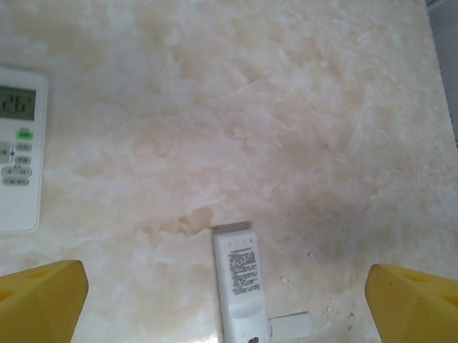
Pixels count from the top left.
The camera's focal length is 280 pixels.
If I flick the long white remote control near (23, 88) sideways toward whichever left-or-right border of the image is closest, does it go left or right? left
If this photo were cropped to just its right half, would most of the long white remote control survive the crop? no
Turning the photo upside down by spinning it 180 degrees, on which side would the display appear, left or right? right
If someone looks at a mirrored copy of this photo, which side, left or right, should they search for the display? right
